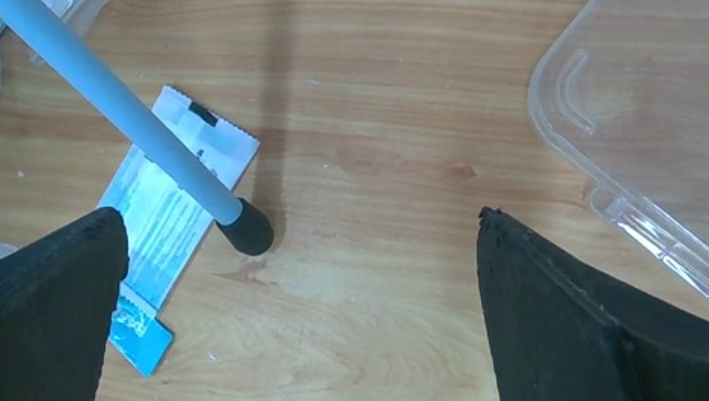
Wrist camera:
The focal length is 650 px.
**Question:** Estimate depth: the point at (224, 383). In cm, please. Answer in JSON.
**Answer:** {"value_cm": 31.2}

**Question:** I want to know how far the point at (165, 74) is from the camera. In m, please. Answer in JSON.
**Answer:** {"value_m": 0.325}

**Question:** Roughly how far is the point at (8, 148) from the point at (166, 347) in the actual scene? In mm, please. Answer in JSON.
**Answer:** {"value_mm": 144}

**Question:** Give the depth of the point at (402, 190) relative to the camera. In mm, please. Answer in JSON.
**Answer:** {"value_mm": 295}

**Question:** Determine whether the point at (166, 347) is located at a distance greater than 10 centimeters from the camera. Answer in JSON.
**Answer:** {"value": true}

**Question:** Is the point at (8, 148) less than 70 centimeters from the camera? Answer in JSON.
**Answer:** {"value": true}

